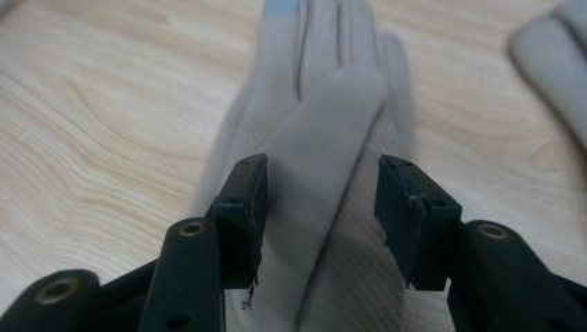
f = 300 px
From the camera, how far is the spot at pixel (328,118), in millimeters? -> 112 mm
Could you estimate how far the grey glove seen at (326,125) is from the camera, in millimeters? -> 110 mm
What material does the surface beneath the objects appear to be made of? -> Wood or wood-effect laminate
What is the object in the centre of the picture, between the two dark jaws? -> It is a grey glove.
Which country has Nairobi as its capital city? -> Nairobi is the capital city of Kenya.
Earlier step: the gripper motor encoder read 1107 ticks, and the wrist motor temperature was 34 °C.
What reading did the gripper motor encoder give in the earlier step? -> 1107 ticks
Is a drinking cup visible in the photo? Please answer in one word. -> No
